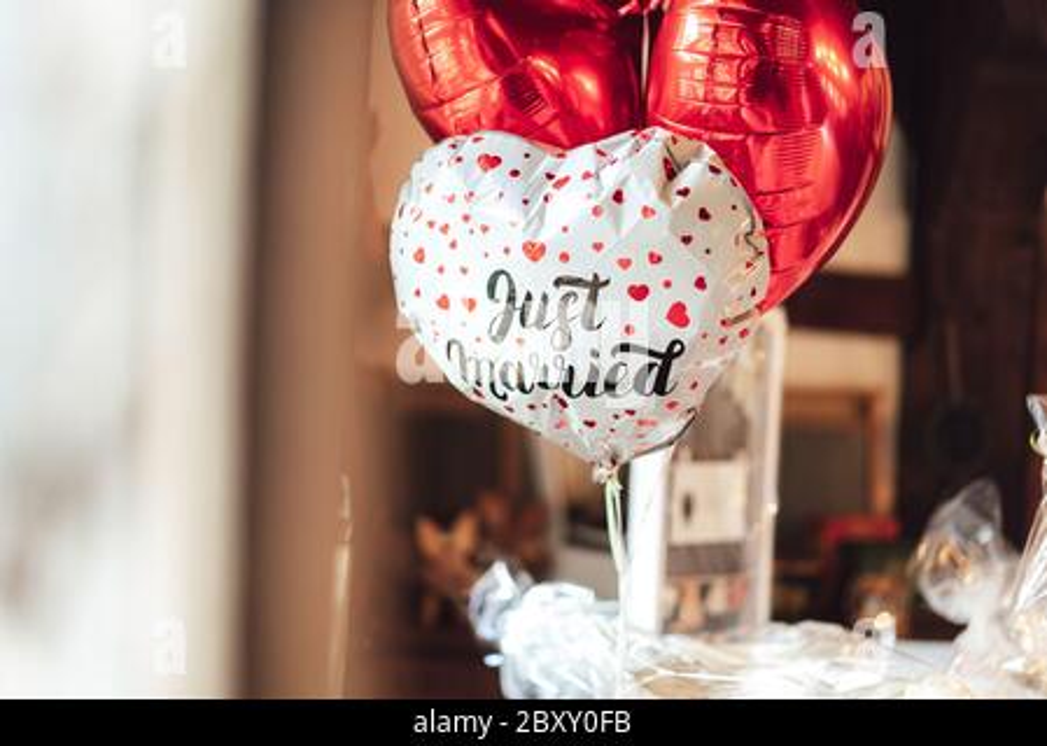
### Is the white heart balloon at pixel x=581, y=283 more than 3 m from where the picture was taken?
no

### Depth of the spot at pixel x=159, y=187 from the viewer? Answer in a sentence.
The spot at pixel x=159, y=187 lies at roughly 2.39 m from the camera.

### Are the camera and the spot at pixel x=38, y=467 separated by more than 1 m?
yes

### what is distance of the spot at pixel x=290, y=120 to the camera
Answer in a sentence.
The photo places the spot at pixel x=290, y=120 at a depth of 2.43 m.

